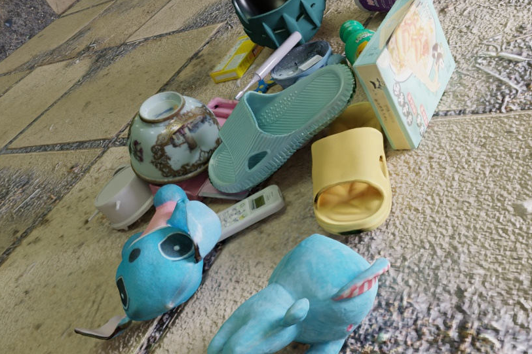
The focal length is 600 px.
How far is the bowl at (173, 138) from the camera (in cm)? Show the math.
Edges: (173, 91), (173, 183)
Actual size across the line of sight ~ 14.5 cm
Size in the image = 183 - 91 = 92 px
Distance from the camera = focal length * actual size / size in the image = 600 * 14.5 / 92 = 94.6 cm
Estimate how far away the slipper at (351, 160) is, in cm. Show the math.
Edges: (349, 105), (368, 231)
Actual size across the line of sight ~ 16.7 cm
Size in the image = sqrt((368 - 349)**2 + (231 - 105)**2) = 127 px
Distance from the camera = focal length * actual size / size in the image = 600 * 16.7 / 127 = 78.9 cm
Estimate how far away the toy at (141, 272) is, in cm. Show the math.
Edges: (182, 189), (95, 338)
Actual size across the line of sight ~ 22.4 cm
Size in the image = sqrt((182 - 95)**2 + (338 - 189)**2) = 173 px
Distance from the camera = focal length * actual size / size in the image = 600 * 22.4 / 173 = 77.7 cm
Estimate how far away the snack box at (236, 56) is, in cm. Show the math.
Edges: (249, 38), (214, 82)
Actual size across the line of sight ~ 12.4 cm
Size in the image = sqrt((249 - 214)**2 + (82 - 38)**2) = 56 px
Distance from the camera = focal length * actual size / size in the image = 600 * 12.4 / 56 = 132.9 cm
